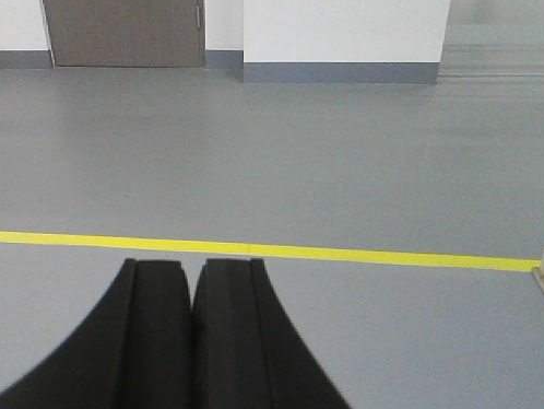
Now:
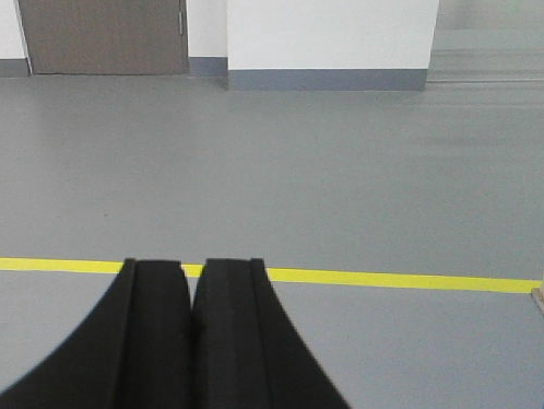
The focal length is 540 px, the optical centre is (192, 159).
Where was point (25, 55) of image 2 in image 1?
[48, 47]
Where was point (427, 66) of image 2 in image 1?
[439, 60]
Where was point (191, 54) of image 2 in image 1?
[208, 47]
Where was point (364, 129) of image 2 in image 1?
[376, 120]
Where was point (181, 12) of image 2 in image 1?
[199, 7]
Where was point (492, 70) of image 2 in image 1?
[504, 65]
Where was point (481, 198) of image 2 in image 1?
[487, 185]
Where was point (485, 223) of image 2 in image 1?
[490, 208]
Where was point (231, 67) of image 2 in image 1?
[246, 60]
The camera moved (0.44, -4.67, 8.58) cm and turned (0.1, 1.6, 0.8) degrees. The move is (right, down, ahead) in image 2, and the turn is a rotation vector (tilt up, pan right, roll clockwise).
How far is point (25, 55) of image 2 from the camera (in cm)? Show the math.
Same point in image 1: (48, 47)
Lens distortion: small
Corrected for the turn = (48, 47) rotated by (-0.1, -1.6, -0.8) degrees = (30, 49)
Parallax in y = 49 - 55 = -6 px, too small to triangulate
Depth ≈ 305.0 cm
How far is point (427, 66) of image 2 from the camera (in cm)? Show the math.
Same point in image 1: (439, 60)
Lens distortion: small
Corrected for the turn = (439, 60) rotated by (-0.1, -1.6, -0.8) degrees = (420, 59)
Parallax in x = 420 - 427 = -7 px, too small to triangulate
Depth ≈ 253.6 cm
